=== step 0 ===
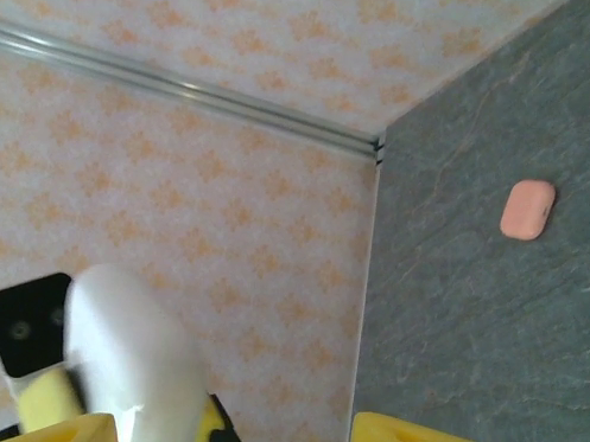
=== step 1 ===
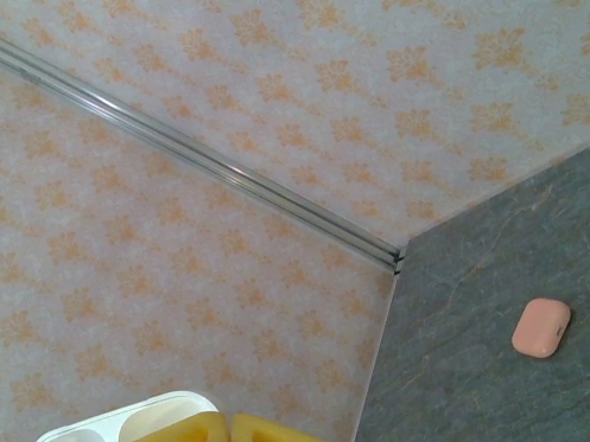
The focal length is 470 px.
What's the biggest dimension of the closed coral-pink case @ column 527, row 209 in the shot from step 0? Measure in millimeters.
Probably 60 mm.
